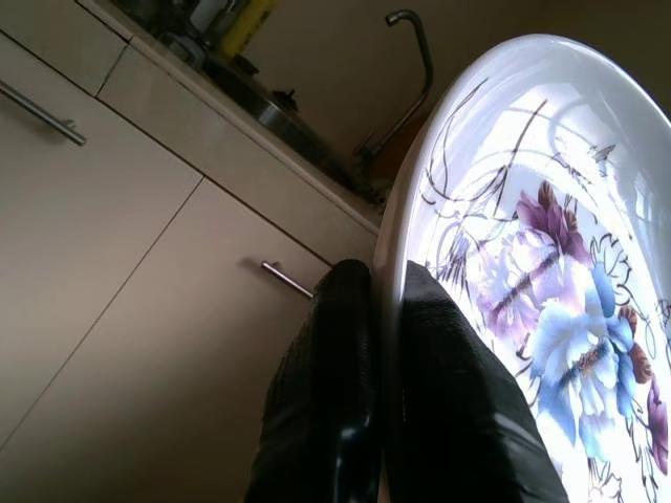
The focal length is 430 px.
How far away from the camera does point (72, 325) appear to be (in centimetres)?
61.3

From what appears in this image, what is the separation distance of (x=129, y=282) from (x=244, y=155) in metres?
0.25

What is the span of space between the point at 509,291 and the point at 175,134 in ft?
1.55

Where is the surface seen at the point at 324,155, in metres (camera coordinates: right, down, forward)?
(-0.029, -0.208, 0.967)

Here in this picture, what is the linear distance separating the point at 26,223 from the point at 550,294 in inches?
24.00

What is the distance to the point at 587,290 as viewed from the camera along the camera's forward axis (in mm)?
155

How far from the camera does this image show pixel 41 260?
0.56 meters

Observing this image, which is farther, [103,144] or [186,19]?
[186,19]

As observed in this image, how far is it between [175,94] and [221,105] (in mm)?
52

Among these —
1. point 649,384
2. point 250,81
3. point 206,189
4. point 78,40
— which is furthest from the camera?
point 250,81

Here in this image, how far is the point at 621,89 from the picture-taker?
0.15 meters

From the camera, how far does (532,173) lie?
147mm

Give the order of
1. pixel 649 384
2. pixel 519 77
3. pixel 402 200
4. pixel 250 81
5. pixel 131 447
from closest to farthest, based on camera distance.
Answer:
pixel 402 200, pixel 519 77, pixel 649 384, pixel 131 447, pixel 250 81

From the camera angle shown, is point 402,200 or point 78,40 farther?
point 78,40

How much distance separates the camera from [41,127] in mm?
481

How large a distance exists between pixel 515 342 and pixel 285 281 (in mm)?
484

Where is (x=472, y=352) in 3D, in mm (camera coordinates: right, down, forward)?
(20, 16, 63)

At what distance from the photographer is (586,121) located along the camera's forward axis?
6.06 inches

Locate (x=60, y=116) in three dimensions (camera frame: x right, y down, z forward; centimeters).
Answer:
(-31.5, -14.8, 47.9)

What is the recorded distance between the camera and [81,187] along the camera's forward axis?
52.0 cm

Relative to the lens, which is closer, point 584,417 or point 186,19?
point 584,417

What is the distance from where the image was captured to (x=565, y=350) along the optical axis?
141 mm

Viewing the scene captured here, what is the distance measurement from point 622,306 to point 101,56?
52.0 centimetres
